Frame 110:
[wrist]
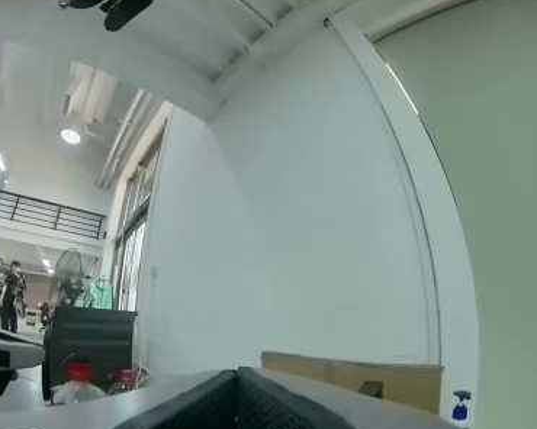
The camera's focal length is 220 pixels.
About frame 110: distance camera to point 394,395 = 418 mm
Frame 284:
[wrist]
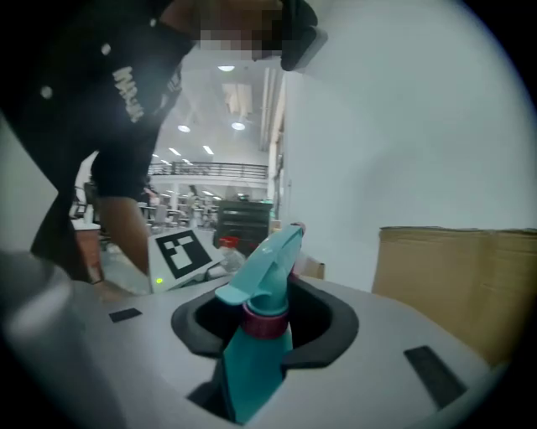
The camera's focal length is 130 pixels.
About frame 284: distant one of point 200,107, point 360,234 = Point 200,107
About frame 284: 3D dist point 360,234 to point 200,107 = 6139 mm
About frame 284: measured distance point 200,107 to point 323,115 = 5483 mm
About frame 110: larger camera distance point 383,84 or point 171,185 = Point 171,185
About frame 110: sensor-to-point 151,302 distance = 1653 mm
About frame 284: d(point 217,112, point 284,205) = 5145 mm
